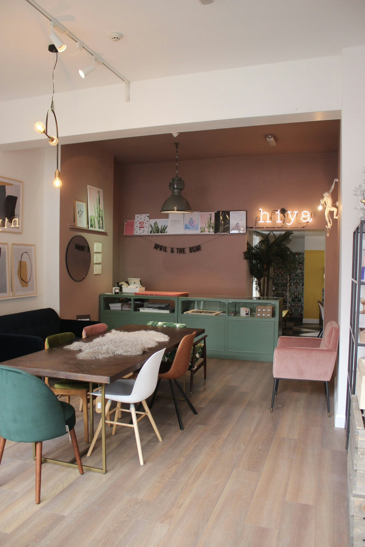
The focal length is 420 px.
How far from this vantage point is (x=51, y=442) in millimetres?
3656

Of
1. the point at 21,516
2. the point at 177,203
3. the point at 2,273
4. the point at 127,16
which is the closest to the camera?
the point at 21,516

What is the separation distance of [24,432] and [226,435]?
1.82m

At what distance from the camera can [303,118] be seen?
13.2 ft

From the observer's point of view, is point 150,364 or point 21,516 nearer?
point 21,516

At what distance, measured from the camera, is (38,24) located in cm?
329

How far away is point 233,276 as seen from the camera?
7633mm

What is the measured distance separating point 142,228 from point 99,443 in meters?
5.13

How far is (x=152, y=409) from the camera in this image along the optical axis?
14.5 ft

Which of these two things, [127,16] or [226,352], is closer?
[127,16]

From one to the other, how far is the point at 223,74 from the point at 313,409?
3536 millimetres

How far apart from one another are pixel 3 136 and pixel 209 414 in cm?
392

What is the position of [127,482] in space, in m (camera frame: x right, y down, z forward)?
(-0.39, 1.48, 2.97)

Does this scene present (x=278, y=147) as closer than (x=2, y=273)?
No

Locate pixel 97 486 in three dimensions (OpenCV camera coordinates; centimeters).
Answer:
(-59, 148, 292)

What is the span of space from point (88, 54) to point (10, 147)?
1870mm

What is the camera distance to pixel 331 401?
15.6ft

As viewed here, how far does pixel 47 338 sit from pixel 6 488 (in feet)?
4.52

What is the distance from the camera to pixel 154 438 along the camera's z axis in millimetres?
3717

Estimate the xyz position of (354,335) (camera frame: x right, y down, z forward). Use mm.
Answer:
(1304, 467, 3188)

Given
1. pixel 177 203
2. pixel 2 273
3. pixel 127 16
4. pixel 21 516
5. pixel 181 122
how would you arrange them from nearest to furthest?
pixel 21 516 < pixel 127 16 < pixel 181 122 < pixel 2 273 < pixel 177 203

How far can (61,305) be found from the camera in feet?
20.3

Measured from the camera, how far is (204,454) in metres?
3.42
